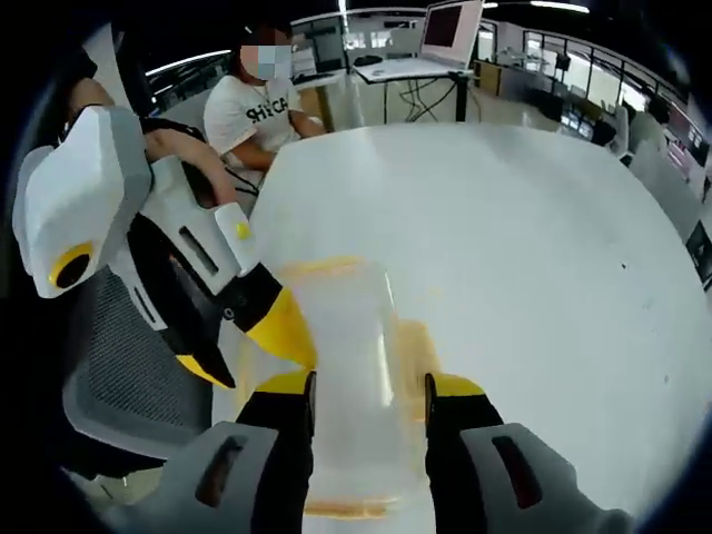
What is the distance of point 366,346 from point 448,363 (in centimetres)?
7.7

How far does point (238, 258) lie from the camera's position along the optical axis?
0.298ft

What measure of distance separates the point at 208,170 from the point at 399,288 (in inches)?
7.84

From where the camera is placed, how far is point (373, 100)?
195.0 cm

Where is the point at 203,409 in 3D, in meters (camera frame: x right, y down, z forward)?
(-0.190, 0.163, 0.191)

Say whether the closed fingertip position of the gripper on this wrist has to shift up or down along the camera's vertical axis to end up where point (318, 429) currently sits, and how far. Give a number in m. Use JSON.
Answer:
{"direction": "down", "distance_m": 0.083}

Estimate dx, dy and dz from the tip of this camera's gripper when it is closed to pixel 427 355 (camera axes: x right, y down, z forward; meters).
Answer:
(0.045, 0.020, 0.069)

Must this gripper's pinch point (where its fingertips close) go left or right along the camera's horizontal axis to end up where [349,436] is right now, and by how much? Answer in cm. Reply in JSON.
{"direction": "left", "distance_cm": 2.4}

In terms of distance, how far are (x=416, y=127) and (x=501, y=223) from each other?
1.156 feet

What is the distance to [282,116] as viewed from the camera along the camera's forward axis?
674 mm

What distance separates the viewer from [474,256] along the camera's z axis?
0.819ft

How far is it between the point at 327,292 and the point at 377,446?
6.38 inches

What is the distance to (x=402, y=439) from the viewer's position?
0.156m

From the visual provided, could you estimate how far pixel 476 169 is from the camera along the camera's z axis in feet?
1.152

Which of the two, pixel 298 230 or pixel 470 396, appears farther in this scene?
pixel 298 230

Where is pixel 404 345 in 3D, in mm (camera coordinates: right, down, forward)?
(36, 68, 205)

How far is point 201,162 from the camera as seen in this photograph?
3.61 inches

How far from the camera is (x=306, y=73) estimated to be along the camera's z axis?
63.04 inches

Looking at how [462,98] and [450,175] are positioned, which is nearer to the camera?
[450,175]

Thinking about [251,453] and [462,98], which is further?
[462,98]

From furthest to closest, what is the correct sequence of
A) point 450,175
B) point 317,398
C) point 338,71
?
point 338,71
point 450,175
point 317,398

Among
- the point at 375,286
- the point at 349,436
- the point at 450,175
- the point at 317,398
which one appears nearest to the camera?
the point at 349,436

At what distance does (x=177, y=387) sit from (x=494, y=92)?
195.64 inches

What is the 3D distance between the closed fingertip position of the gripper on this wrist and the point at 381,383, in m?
0.074

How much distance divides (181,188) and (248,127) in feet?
2.331

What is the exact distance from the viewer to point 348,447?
0.516ft

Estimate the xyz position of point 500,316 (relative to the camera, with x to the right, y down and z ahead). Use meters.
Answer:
(0.134, 0.045, 0.205)
